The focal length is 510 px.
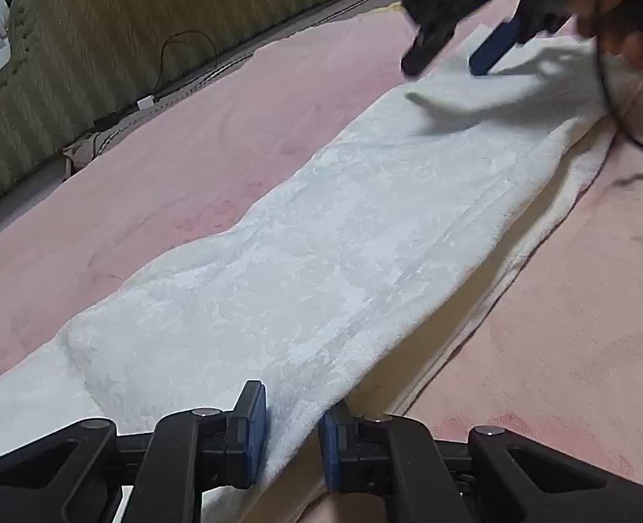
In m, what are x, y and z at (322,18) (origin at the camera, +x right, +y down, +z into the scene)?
(0.010, -0.857, 1.646)

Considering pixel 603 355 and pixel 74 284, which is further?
pixel 74 284

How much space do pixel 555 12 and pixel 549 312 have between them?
0.186 metres

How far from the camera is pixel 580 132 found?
23.4 cm

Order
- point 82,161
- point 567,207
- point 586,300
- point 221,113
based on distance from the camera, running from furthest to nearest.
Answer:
point 82,161
point 221,113
point 567,207
point 586,300

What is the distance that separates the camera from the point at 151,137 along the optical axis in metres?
0.703

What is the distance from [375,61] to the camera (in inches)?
22.11

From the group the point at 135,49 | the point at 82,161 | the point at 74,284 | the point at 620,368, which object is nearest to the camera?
the point at 620,368

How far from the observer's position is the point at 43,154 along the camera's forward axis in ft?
4.442

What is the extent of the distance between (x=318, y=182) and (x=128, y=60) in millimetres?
1450

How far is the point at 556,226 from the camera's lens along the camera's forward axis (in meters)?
0.202

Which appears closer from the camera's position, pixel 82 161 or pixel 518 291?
pixel 518 291

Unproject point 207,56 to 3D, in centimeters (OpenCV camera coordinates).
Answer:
(-39.0, -71.3, 162.4)

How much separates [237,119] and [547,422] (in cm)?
51.6

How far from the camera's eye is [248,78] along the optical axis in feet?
2.524

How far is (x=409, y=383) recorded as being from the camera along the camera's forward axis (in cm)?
16.5

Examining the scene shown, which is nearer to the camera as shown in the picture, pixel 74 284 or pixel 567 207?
pixel 567 207

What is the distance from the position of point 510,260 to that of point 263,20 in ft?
5.862

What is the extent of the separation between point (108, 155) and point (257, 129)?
0.344m

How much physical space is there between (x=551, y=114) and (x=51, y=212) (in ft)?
1.934

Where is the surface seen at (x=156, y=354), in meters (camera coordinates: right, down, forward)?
(-0.074, 0.042, 0.217)

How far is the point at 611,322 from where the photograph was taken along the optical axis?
15.4cm

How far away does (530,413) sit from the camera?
14.2 centimetres
